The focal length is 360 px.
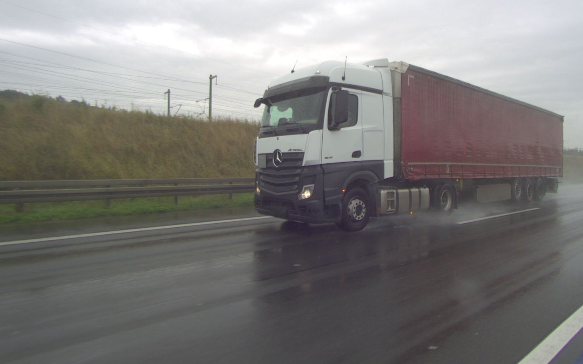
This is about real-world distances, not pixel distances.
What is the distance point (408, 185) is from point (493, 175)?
503 centimetres

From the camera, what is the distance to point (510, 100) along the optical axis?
42.1ft

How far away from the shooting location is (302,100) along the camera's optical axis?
380 inches

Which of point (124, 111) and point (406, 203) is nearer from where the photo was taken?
point (406, 203)

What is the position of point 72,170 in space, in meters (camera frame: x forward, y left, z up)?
(13.27, 7.75, 0.39)

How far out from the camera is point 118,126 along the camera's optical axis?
17.3 metres

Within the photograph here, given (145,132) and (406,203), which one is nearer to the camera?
(406,203)

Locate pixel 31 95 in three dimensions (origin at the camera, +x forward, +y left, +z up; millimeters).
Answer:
(15863, 11035, 3569)

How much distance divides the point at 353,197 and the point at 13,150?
12706 millimetres

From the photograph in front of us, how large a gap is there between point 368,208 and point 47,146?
42.0ft

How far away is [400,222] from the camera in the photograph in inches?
350

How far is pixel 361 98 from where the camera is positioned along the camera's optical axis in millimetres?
8822

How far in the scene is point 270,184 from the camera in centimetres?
932

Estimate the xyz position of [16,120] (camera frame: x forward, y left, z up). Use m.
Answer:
(14.70, 10.78, 2.35)

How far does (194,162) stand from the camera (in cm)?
1730

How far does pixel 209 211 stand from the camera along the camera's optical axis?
12289mm

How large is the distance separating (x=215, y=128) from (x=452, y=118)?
14.0 metres

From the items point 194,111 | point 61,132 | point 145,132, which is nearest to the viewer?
point 61,132

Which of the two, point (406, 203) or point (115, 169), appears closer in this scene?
point (406, 203)

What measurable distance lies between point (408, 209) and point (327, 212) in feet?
8.36

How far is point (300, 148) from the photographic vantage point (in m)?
8.14

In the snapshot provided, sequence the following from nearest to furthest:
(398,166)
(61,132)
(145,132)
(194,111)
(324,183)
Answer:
(324,183) → (398,166) → (61,132) → (145,132) → (194,111)

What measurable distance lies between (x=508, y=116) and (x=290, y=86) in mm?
8987
